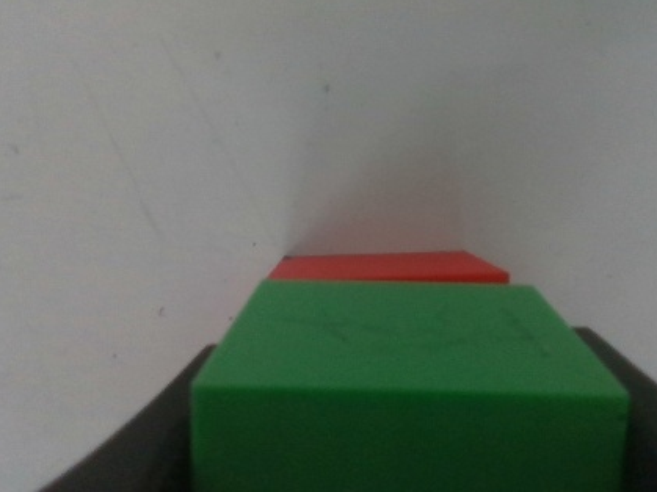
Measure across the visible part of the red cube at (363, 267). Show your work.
Physical span ~ 5.8 cm
Edges: (276, 267), (497, 267)
Span in pixels = 497 - 276 = 221 px
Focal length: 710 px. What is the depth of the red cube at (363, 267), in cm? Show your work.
Depth = focal length * physical span / span in pixels = 710 * 5.8 / 221 = 18.6 cm
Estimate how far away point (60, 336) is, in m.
0.19
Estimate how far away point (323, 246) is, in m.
0.19
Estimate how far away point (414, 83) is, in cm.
19.2
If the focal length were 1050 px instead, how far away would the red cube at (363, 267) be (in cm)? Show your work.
Depth = focal length * physical span / span in pixels = 1050 * 5.8 / 221 = 27.6 cm
